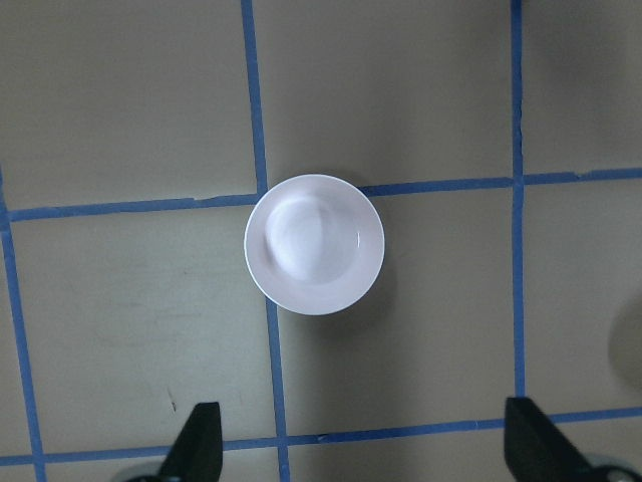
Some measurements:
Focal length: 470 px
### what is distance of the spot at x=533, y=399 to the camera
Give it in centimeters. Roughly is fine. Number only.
47

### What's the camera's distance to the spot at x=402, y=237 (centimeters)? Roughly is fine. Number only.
44

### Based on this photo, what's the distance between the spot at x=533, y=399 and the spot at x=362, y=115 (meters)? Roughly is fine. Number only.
0.33

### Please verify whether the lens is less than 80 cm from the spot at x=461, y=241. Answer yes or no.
yes

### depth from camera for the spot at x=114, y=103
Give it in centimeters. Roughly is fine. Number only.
42

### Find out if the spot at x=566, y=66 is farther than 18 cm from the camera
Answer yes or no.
yes

